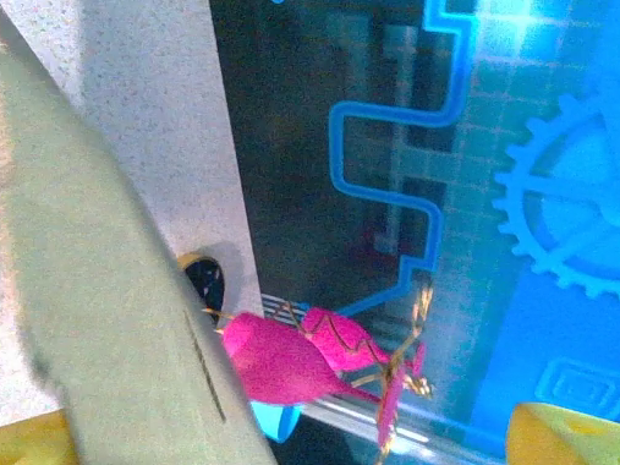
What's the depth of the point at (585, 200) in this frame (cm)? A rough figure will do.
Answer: 51 cm.
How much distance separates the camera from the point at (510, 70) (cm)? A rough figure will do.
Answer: 47 cm.
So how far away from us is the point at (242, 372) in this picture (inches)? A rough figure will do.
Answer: 17 in.
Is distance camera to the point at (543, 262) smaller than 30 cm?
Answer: No.
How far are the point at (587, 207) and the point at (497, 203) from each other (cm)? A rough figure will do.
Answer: 9 cm.
